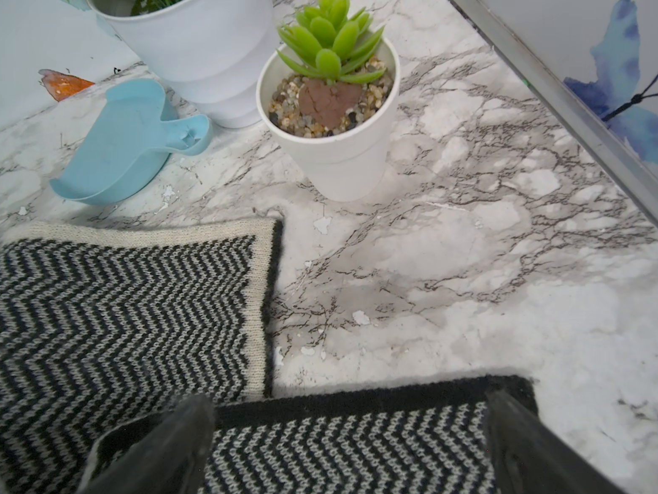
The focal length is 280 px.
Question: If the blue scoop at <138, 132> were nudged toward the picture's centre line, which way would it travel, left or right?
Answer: right

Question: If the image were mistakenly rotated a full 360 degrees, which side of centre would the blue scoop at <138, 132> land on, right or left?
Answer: left

